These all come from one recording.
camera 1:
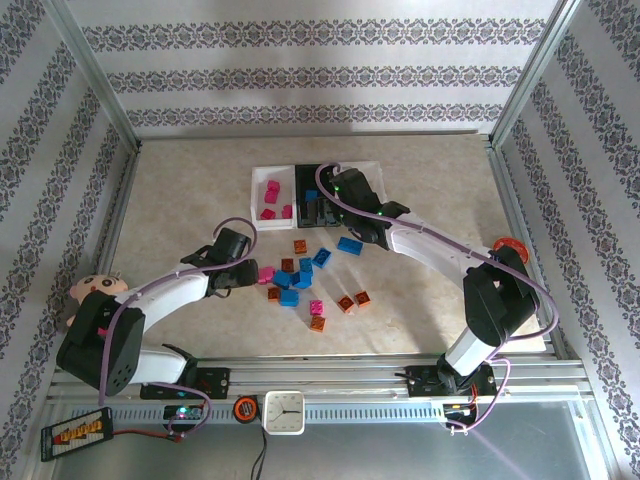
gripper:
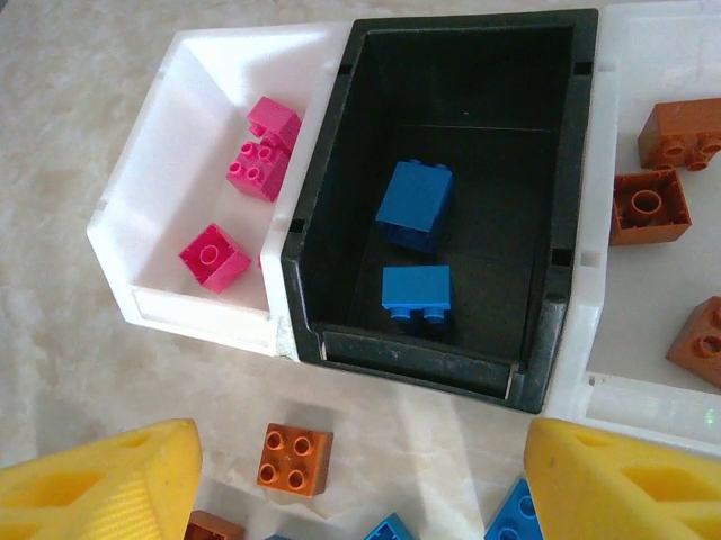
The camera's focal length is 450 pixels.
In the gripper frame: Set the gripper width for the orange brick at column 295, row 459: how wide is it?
about 1.4 inches

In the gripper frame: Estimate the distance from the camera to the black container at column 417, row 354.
about 8.1 inches

